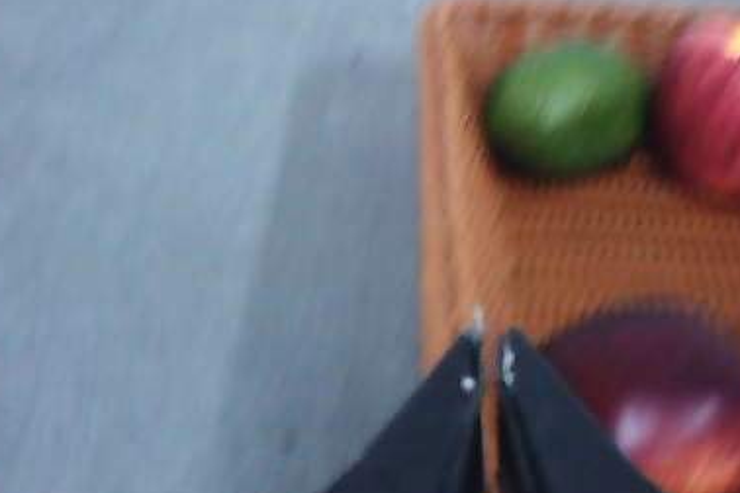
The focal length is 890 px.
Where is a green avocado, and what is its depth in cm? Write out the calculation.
Position in the image: (566, 108)
Edge pixels: (486, 109), (648, 109)
Size in pixels = 648 − 486 = 162 px
True size ≈ 7.0 cm
Depth = focal length × true size / size in pixels = 890 × 7.0 / 162 = 38.5 cm
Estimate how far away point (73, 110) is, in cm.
40.8
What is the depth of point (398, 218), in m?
0.367
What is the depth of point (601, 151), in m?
0.366
